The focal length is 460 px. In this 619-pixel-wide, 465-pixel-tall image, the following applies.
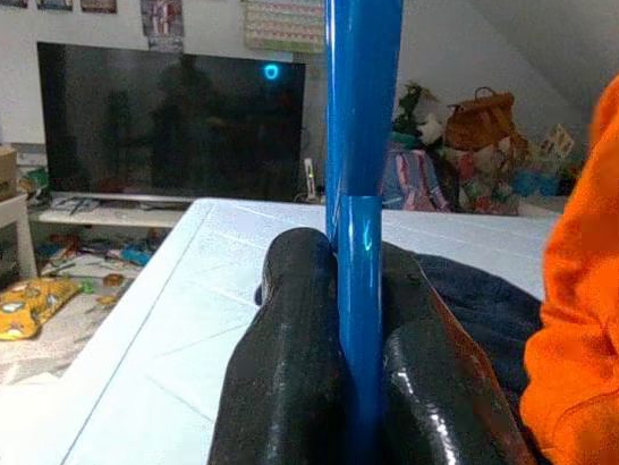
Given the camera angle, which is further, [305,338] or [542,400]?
[542,400]

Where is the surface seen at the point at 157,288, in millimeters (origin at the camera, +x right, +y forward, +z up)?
(-140, 425, -52)

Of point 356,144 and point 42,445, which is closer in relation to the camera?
point 356,144

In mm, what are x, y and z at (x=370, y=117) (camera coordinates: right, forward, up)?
(9, 65, 16)

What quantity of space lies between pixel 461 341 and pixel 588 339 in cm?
21.2

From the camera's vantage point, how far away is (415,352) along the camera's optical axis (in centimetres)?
6.1

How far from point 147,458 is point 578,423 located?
0.199 metres

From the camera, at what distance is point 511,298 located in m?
0.320

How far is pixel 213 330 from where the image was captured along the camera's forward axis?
1.173ft

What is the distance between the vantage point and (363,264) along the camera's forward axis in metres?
0.066

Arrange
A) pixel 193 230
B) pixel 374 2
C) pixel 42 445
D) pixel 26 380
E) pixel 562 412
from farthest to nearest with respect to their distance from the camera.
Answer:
pixel 26 380, pixel 193 230, pixel 42 445, pixel 562 412, pixel 374 2

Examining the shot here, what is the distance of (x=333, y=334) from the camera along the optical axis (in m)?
0.065

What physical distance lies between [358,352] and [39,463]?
0.766ft

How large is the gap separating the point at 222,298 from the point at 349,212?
359 millimetres

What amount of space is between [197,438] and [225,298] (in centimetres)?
17.4

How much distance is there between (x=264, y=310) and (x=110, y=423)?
229 millimetres

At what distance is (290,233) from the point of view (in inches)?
3.47

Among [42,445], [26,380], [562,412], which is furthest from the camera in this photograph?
[26,380]

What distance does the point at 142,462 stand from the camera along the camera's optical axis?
0.228m

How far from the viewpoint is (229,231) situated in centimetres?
60.8

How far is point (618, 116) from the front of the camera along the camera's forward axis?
0.797 ft

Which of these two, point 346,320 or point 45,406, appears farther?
point 45,406

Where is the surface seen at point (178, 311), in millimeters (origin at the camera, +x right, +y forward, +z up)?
(-109, 385, -66)
